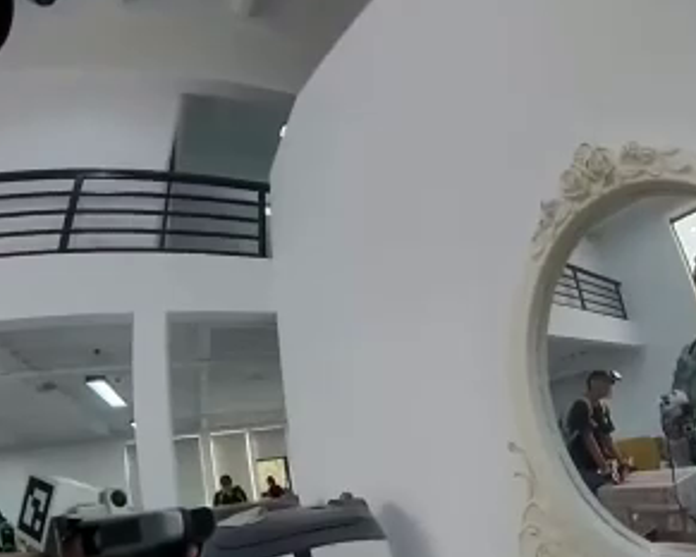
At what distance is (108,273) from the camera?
8.177 ft

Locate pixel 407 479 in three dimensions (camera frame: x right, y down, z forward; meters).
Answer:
(0.164, 0.588, 0.942)

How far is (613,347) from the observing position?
1.572 ft

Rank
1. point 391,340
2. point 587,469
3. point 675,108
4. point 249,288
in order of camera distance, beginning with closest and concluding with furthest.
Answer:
point 675,108
point 587,469
point 391,340
point 249,288

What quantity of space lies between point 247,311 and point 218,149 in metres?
2.485

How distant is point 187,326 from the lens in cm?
280.8

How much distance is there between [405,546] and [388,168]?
1252 millimetres

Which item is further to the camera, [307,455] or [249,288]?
[249,288]

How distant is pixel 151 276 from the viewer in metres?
2.593

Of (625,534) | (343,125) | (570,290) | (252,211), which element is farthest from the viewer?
(252,211)

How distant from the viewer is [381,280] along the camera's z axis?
3.986ft

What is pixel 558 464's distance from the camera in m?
0.497

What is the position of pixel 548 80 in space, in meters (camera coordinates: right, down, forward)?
(0.367, -0.420, 0.652)

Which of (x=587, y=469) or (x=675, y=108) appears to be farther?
(x=587, y=469)

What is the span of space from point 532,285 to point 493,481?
1.378 feet

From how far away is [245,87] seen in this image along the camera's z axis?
409.5 cm

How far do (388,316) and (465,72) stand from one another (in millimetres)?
725

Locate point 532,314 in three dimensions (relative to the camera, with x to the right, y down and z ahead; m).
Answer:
(0.335, 0.052, 0.611)

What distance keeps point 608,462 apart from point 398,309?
2.412 ft

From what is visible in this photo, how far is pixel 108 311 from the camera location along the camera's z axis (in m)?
2.363

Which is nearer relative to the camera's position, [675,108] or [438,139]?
[675,108]

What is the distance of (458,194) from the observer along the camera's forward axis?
87.6 cm

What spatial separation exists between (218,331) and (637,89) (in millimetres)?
3033
